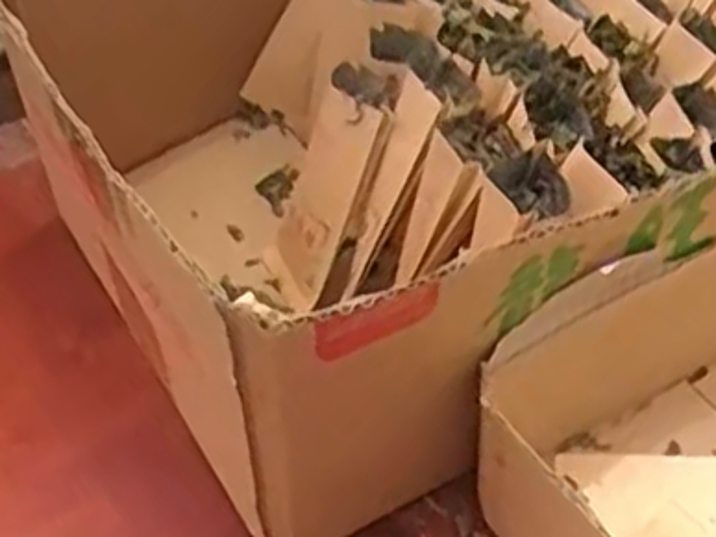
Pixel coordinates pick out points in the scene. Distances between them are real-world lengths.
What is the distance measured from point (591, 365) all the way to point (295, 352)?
0.156m

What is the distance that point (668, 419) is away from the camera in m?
0.440

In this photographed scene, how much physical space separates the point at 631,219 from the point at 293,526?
16.0 centimetres

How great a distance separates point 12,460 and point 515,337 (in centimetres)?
21.8

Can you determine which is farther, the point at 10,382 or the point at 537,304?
the point at 10,382

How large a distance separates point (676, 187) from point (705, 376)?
0.115 meters

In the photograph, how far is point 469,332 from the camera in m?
0.359

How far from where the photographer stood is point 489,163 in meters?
0.365

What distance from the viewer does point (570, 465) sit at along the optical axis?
0.426m

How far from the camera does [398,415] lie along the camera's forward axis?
0.370 metres

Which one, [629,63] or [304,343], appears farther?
[629,63]

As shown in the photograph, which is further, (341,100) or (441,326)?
(341,100)

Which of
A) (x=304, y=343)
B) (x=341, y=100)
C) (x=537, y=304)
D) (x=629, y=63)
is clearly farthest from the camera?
(x=629, y=63)

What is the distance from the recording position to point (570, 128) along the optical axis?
1.330 feet

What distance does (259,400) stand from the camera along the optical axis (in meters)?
0.331

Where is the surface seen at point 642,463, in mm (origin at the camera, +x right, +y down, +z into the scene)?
(110, 75, 423)

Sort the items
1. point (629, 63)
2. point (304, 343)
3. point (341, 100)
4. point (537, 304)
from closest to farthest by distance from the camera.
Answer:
point (304, 343), point (537, 304), point (341, 100), point (629, 63)

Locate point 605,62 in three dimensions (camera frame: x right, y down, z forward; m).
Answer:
(0.103, -0.086, 0.448)

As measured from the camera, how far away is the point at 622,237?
0.367 meters

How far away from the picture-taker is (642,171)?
0.388 m

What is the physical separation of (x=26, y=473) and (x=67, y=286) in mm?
95

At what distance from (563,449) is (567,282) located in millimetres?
93

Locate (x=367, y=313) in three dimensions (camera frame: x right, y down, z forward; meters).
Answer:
(0.003, 0.014, 0.326)
